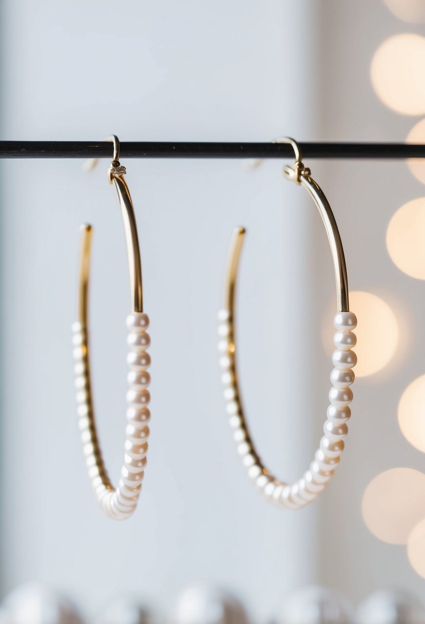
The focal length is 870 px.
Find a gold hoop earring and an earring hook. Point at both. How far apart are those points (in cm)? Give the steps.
Gold hoop earring: pixel (135, 360), depth ≈ 11.7 cm
Earring hook: pixel (287, 168), depth ≈ 13.1 cm
Offset in the image plane ≈ 3.6 cm
Depth offset = 13.1 − 11.7 = 1.4 cm
Straight-line distance = √(offset in the image plane² + depth offset²) = √(3.6² + 1.4²) = 3.9 cm
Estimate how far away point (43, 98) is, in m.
0.189
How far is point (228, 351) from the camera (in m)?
0.153
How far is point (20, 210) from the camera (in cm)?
19.4
